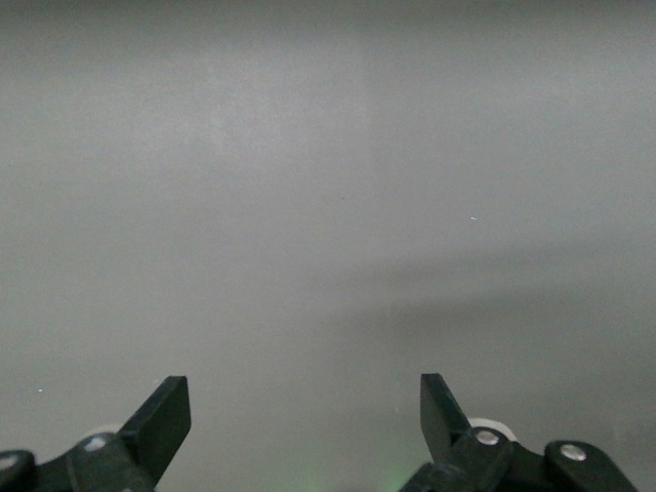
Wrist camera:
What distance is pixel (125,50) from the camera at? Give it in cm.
53.4cm
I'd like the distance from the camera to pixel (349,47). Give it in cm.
53.6cm
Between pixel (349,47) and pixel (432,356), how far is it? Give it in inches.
18.4in
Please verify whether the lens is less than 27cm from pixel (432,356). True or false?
false
